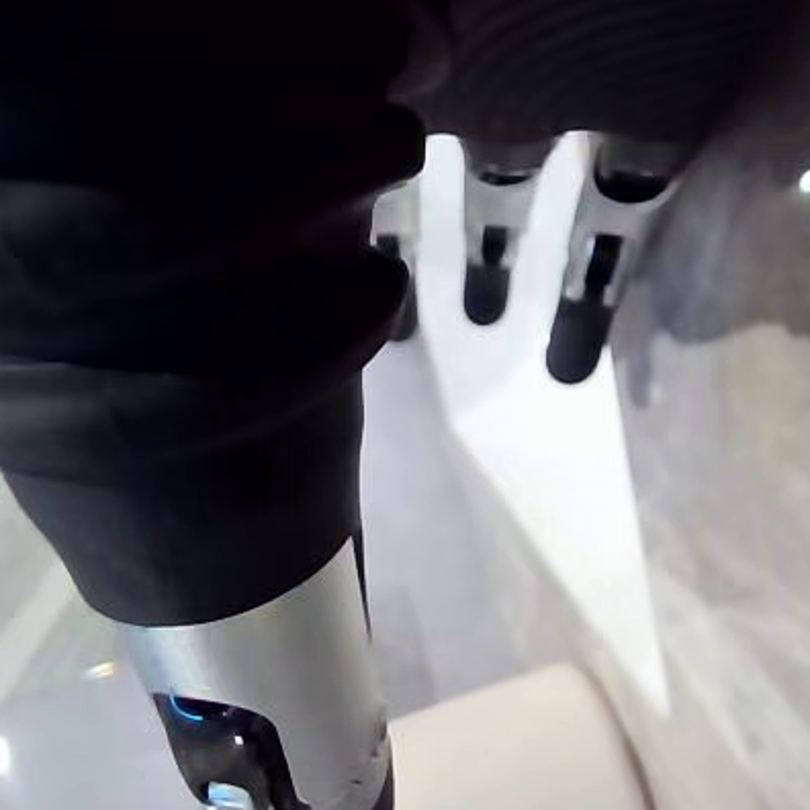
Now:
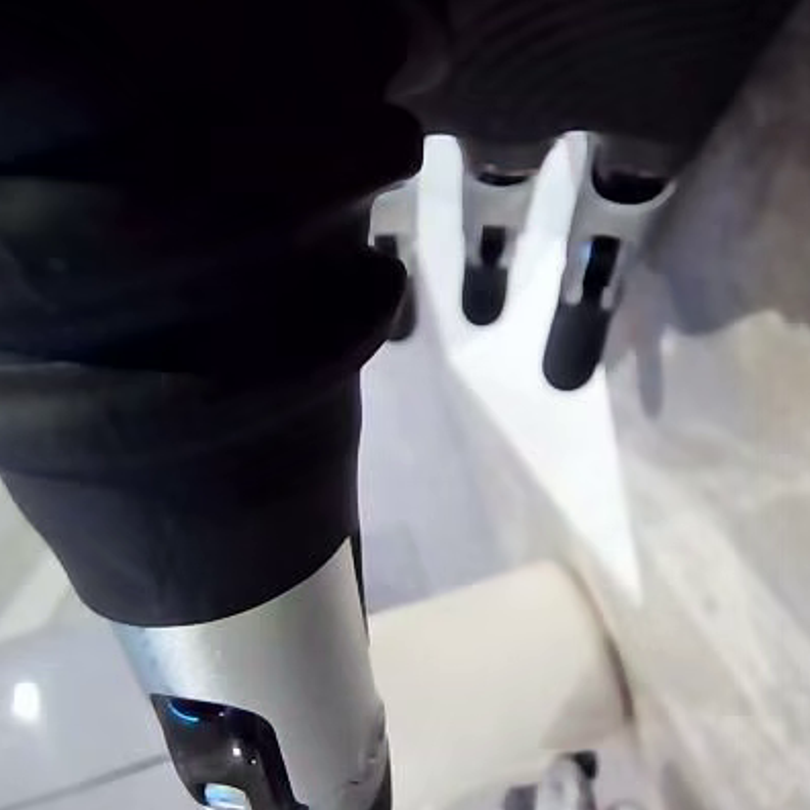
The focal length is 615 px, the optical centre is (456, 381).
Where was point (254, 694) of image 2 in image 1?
moved
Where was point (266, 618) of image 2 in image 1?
on the gripper
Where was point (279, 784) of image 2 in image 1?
on the gripper
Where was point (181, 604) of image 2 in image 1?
on the gripper
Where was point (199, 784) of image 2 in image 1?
on the gripper
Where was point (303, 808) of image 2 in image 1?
on the gripper
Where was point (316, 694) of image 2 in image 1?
on the gripper
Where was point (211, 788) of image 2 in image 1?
on the gripper
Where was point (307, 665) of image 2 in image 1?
on the gripper
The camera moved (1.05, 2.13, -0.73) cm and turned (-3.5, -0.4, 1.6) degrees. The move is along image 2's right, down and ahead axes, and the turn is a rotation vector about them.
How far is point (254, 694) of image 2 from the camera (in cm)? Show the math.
Same point in image 1: it moved, so can't triangulate
Depth ≈ 8.7 cm
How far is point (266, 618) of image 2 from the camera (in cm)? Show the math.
Same point in image 1: it moves with the camera, so can't triangulate
Depth ≈ 8.1 cm
